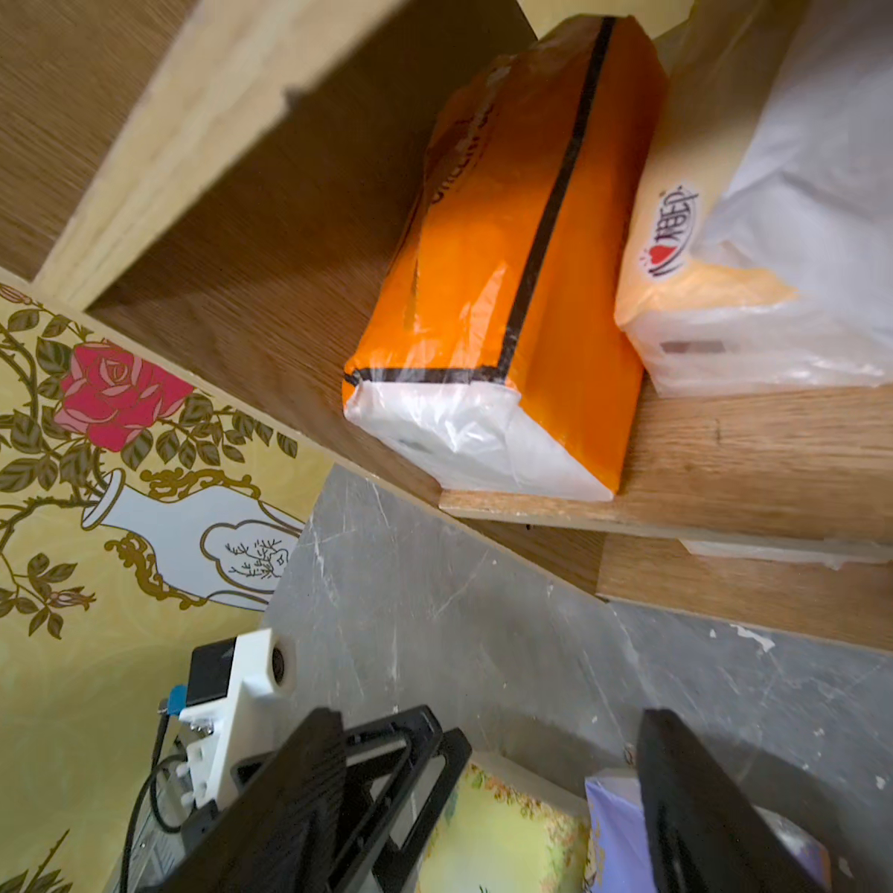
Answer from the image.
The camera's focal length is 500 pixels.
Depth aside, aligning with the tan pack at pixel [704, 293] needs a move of 6 centimeters right and 6 centimeters up.
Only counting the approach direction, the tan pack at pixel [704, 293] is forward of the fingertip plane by 7 centimeters.
